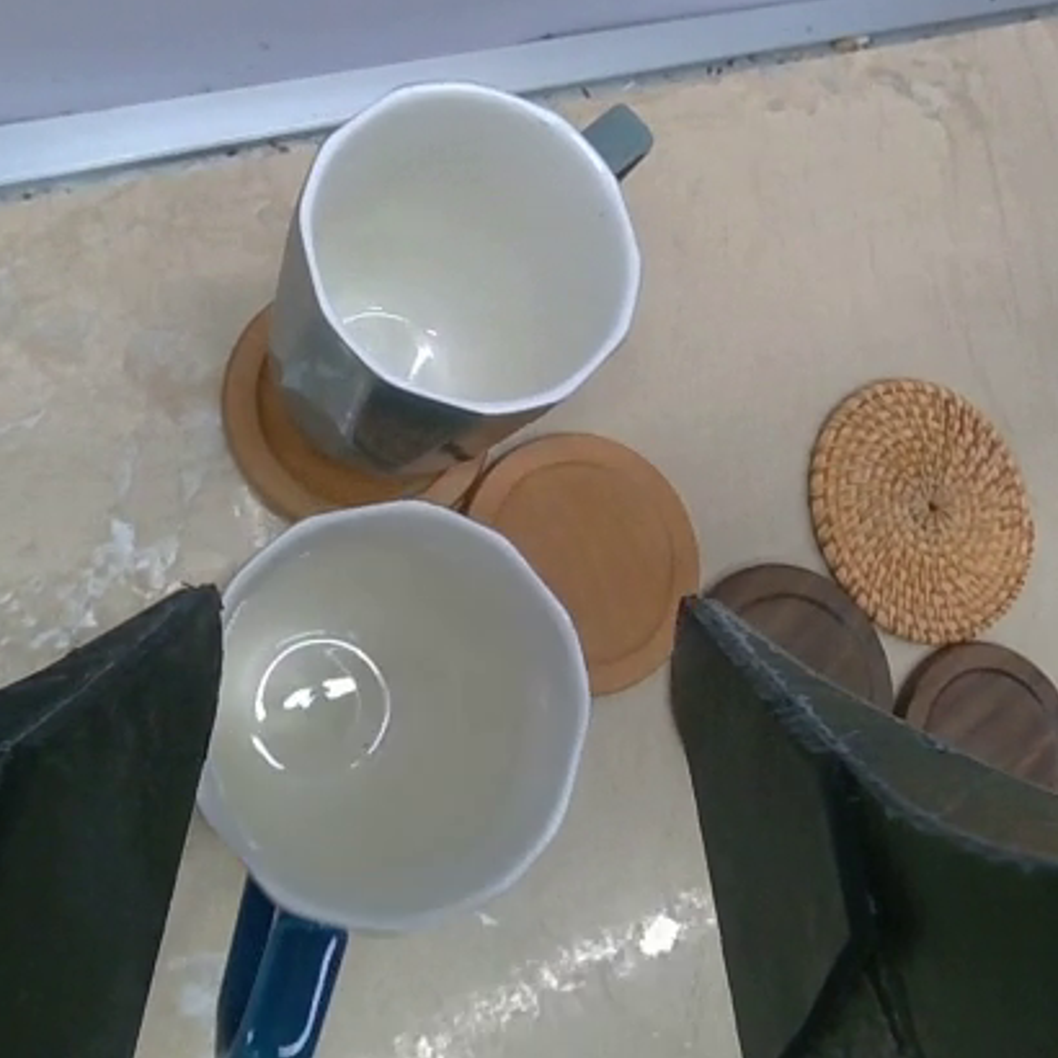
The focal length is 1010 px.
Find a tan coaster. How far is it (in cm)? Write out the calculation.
Position in the image: (925, 527)
Opposite edges: (860, 389), (980, 629)
Size in pixels = sqrt((980 - 860)^2 + (629 - 389)^2) = 268 px
Actual size ≈ 10.6 cm
Distance from the camera = focal length * actual size / size in pixels = 1010 * 10.6 / 268 = 39.9 cm
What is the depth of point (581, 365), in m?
0.236
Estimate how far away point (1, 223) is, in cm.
31.5
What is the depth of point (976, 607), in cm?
39.9
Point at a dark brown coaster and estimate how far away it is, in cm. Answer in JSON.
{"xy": [785, 599], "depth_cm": 36.9}
